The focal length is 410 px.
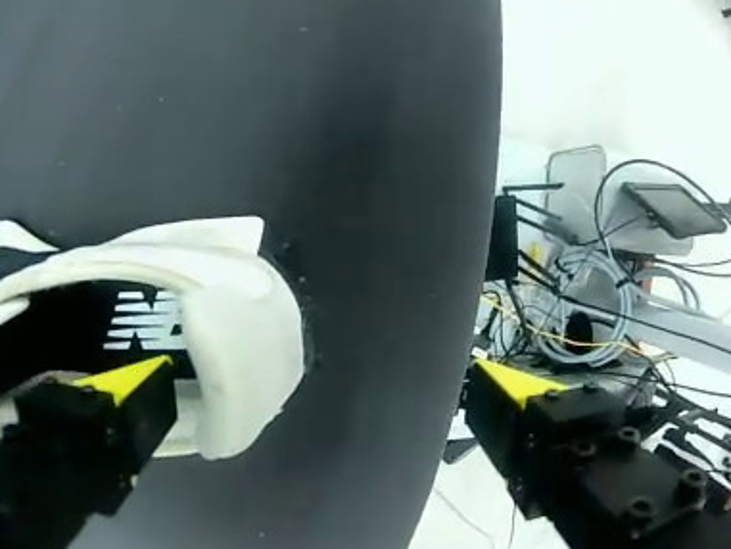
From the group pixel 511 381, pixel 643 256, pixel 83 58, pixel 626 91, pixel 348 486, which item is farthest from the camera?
pixel 626 91

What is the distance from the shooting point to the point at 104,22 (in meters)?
0.161

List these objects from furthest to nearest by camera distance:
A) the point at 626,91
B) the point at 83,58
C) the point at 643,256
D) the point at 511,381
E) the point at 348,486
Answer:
the point at 626,91 > the point at 643,256 > the point at 348,486 > the point at 83,58 > the point at 511,381

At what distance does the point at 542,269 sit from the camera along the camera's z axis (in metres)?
0.913

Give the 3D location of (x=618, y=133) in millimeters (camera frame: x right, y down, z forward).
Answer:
(902, -450, 1149)

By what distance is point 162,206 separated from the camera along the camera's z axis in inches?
7.45

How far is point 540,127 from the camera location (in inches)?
41.64

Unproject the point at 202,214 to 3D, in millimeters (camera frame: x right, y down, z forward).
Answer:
(-84, -30, 195)

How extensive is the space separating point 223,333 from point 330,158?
5.16 inches

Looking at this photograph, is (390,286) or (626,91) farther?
(626,91)

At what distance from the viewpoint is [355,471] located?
0.788 ft

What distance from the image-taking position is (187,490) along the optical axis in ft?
0.719

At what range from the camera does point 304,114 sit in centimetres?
19.7

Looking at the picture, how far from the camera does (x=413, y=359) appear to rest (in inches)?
9.20

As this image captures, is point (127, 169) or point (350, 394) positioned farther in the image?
point (350, 394)

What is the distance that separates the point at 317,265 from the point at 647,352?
105.4cm

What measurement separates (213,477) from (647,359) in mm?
1079

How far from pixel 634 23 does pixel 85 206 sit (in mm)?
1852

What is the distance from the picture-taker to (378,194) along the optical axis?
0.698 ft

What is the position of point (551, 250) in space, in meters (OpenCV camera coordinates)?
(0.483, -0.050, 0.970)

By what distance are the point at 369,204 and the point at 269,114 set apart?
0.233 feet

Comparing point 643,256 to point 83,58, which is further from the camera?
point 643,256

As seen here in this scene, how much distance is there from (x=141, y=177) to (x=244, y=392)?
144mm
